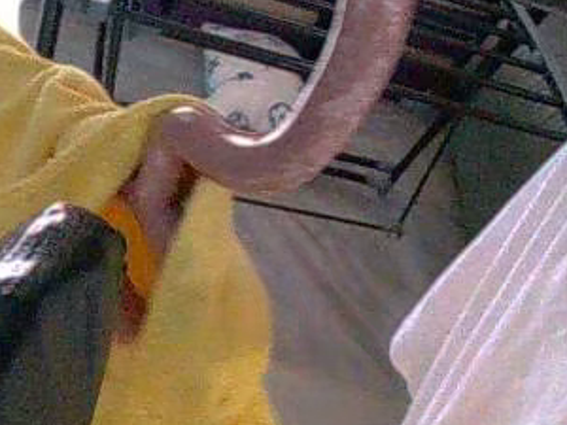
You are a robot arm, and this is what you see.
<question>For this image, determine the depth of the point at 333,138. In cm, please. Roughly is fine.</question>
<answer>8 cm</answer>
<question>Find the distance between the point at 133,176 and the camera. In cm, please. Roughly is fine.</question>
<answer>11 cm</answer>
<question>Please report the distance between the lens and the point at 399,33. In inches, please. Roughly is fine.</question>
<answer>3 in</answer>
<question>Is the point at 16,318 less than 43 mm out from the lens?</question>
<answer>no</answer>
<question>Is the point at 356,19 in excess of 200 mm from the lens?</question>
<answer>no</answer>
